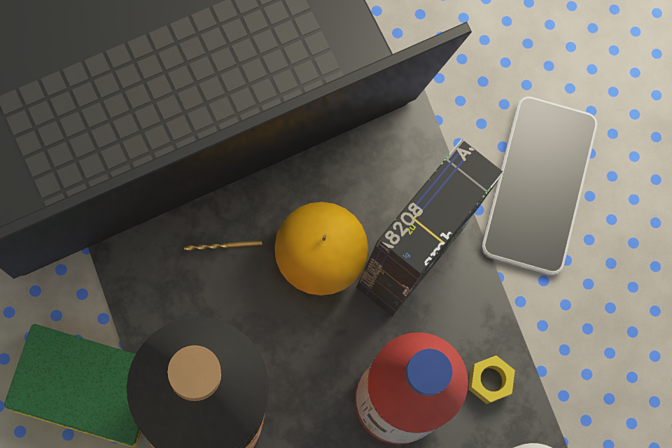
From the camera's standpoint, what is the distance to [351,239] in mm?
1080

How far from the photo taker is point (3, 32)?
1150mm

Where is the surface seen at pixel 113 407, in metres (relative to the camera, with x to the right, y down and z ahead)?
(-0.169, 0.139, 1.076)

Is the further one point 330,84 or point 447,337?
point 447,337

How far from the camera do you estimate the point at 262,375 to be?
2.868ft

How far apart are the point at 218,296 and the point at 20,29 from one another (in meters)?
0.272

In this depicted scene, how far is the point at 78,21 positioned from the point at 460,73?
319 mm

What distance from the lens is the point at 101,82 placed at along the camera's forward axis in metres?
1.145

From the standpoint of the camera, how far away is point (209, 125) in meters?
1.144

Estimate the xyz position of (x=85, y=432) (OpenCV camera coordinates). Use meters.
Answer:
(-0.193, 0.161, 1.089)

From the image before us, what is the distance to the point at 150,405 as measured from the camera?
84.8 cm

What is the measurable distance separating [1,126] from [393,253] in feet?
1.200

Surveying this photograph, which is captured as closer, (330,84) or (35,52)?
(330,84)

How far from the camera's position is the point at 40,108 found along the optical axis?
3.730 ft

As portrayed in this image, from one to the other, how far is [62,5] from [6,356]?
0.290 metres

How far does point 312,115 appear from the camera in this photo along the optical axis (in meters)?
0.987

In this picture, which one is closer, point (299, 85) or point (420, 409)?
point (420, 409)
